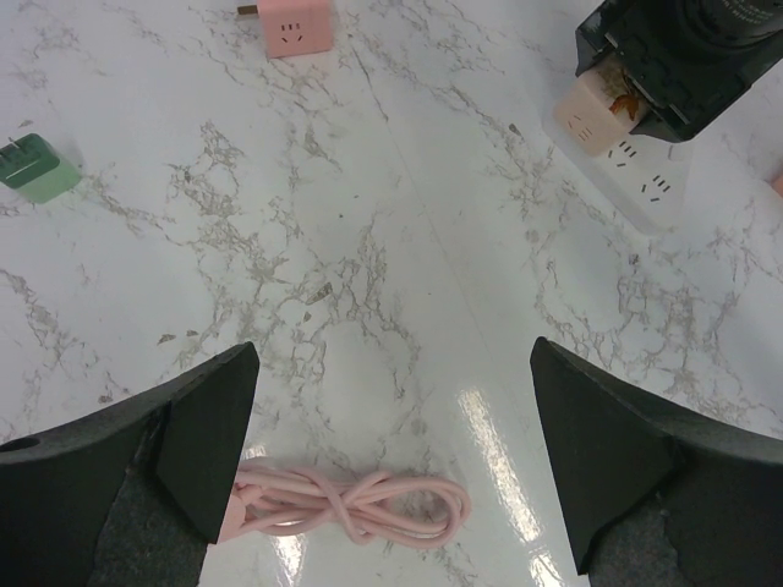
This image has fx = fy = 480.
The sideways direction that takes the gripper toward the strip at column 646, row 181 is right.
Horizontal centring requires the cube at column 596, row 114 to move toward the left.
